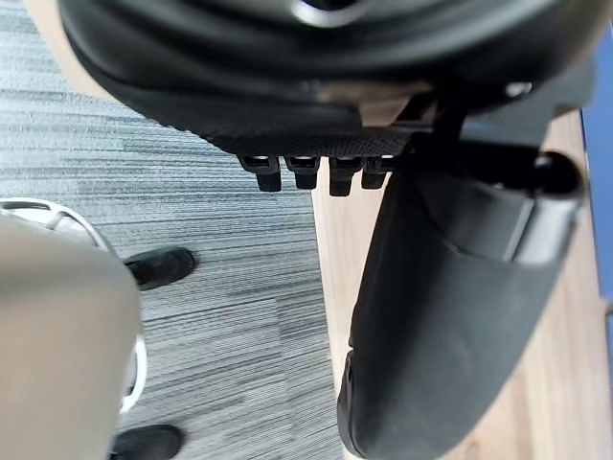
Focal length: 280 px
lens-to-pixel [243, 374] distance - 61.2 cm
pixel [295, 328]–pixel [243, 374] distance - 14.5 cm
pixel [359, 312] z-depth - 6.6 cm
